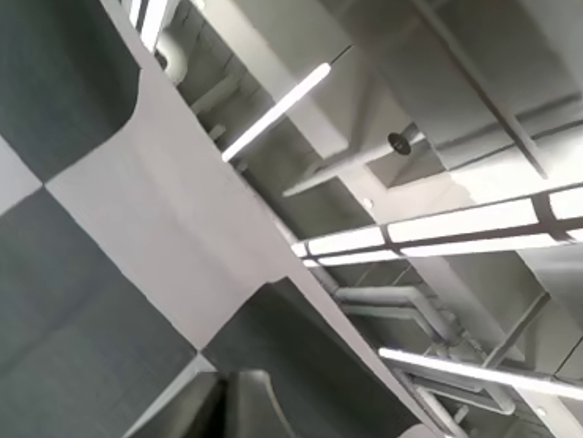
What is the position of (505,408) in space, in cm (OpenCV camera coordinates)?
(135.8, 120.9, 383.0)

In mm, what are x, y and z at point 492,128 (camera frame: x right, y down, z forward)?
(786, -355, 2378)

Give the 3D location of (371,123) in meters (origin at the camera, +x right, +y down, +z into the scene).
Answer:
(0.477, -0.570, 3.659)

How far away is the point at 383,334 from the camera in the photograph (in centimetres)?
473.3

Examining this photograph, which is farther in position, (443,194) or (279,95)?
(279,95)

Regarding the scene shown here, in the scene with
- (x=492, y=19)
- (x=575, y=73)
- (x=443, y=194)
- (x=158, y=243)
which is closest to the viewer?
(x=158, y=243)

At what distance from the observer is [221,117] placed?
17.051ft

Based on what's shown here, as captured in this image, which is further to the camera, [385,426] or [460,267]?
[460,267]

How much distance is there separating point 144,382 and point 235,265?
10.6cm

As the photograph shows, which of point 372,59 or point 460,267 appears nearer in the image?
point 372,59

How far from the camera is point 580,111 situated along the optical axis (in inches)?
78.32

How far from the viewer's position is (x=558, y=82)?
1.995 metres

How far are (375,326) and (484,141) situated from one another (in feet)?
8.502

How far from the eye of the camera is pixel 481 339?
3.948 metres

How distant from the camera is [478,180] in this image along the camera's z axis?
259.7 cm

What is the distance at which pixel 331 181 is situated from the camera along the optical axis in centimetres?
457.6

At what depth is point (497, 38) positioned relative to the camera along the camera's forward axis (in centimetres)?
212.7

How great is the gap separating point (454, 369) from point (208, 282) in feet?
12.353

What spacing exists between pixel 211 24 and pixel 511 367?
312.5cm

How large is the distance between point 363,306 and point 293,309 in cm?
436.5

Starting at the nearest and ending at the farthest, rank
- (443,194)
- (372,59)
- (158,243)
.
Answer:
1. (158,243)
2. (372,59)
3. (443,194)

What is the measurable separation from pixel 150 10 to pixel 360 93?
1.793 m

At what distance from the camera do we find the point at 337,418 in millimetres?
434
